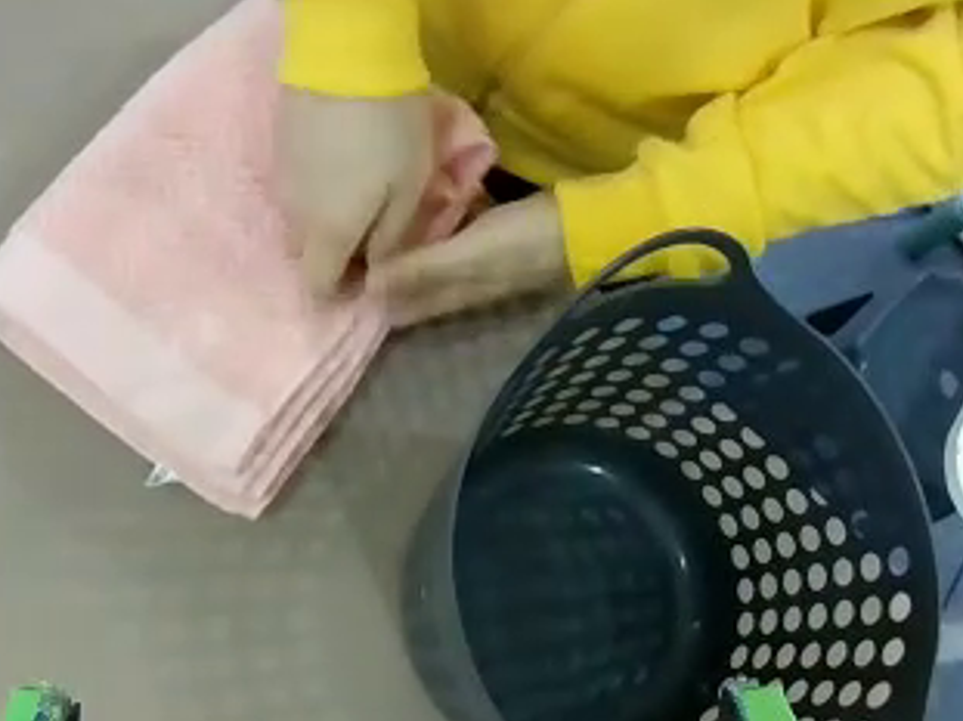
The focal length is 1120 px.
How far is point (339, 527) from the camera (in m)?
0.635
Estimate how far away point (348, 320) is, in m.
0.598
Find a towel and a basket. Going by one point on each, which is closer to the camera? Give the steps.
Towel: pixel (174, 267), depth ≈ 58.2 cm
Basket: pixel (679, 561), depth ≈ 65.8 cm
Depths: 58.2 < 65.8
Closer: towel
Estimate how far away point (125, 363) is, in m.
0.567
